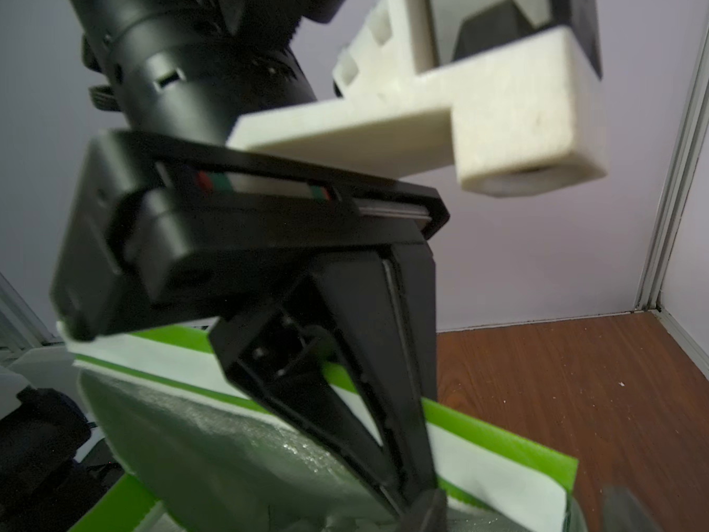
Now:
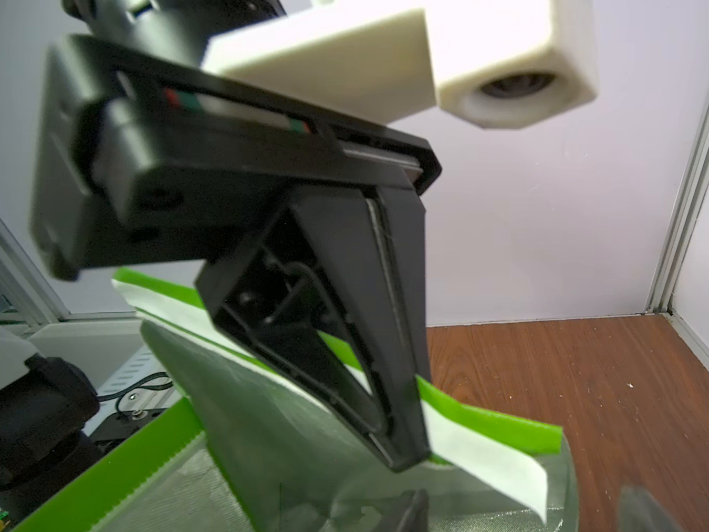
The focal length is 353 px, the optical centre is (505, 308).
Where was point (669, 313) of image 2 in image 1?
[657, 309]
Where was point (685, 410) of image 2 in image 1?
[676, 406]
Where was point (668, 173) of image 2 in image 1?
[651, 173]
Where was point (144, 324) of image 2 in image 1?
moved
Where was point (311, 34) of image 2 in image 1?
moved
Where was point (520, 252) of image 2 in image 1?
[509, 256]
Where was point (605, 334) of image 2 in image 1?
[596, 333]
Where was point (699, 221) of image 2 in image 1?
[683, 219]
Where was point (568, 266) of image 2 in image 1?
[557, 268]
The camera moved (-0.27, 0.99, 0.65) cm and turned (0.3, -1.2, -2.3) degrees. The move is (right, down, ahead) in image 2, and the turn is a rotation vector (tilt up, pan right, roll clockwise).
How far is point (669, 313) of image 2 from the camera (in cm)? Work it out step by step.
Match in image 1: (657, 309)
Lens distortion: small
Without the rotation = (657, 309) rotated by (-0.3, 1.2, 2.3) degrees = (666, 317)
Parallax in y = 317 - 313 = 4 px, too small to triangulate
Depth ~ 69.2 cm
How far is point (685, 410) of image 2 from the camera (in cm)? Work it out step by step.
Match in image 1: (676, 406)
Lens distortion: small
Without the rotation = (676, 406) rotated by (-0.3, 1.2, 2.3) degrees = (681, 416)
Parallax in y = 416 - 410 = 6 px, too small to triangulate
Depth ~ 49.2 cm
